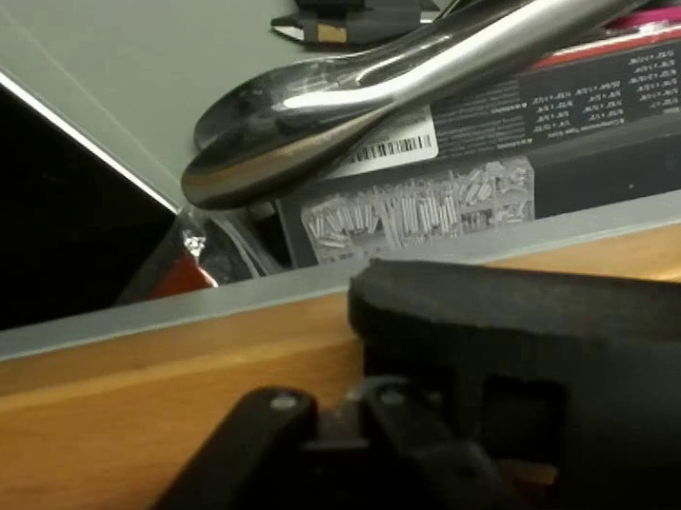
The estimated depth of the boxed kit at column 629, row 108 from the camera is 29cm.
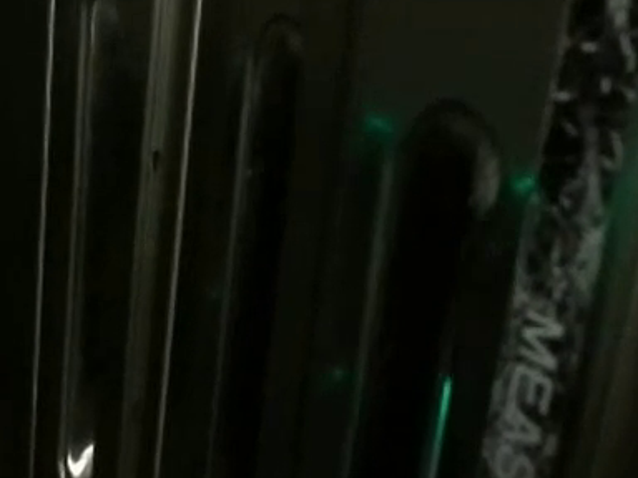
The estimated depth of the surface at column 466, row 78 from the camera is 16cm.
